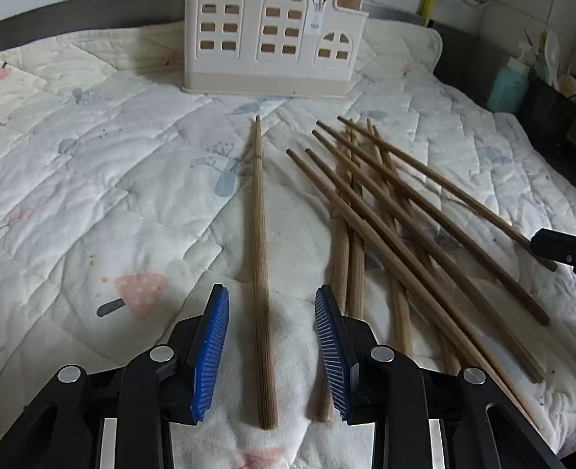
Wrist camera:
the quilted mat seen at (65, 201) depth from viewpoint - 16.5cm.
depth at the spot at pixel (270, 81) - 30.0cm.
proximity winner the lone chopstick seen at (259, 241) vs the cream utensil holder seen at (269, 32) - The lone chopstick.
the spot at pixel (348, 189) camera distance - 20.2cm.
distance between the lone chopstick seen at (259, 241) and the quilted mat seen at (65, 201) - 13.0cm.
